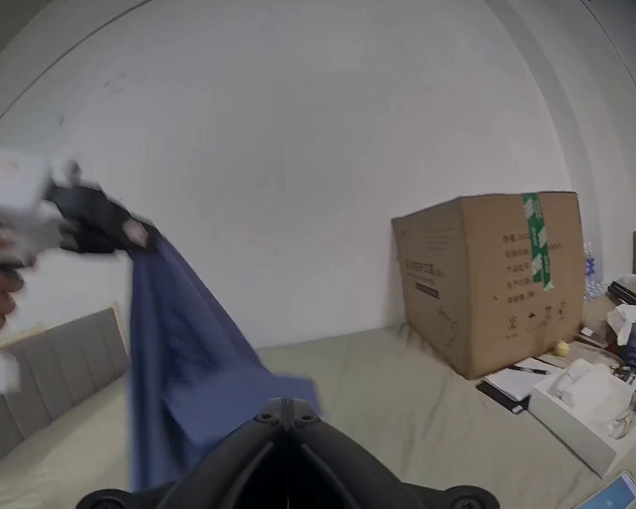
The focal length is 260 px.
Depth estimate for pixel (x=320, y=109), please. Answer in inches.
The range from the camera to pixel (x=320, y=109) is 46.7 inches.
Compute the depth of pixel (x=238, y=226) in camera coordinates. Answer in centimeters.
The distance from the camera to pixel (x=238, y=226) is 119.3 centimeters.
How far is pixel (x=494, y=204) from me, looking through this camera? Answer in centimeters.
Seen from the camera, pixel (x=494, y=204) lies at a depth of 59.7 centimeters.
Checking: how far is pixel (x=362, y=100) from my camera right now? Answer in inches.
Pixel (x=362, y=100) sits 46.8 inches from the camera.
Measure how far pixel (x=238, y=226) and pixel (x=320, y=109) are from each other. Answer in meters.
In the real scene, pixel (x=238, y=226) and pixel (x=320, y=109) are separated by 0.701 meters, point to point.
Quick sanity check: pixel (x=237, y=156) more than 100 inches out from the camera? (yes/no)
no
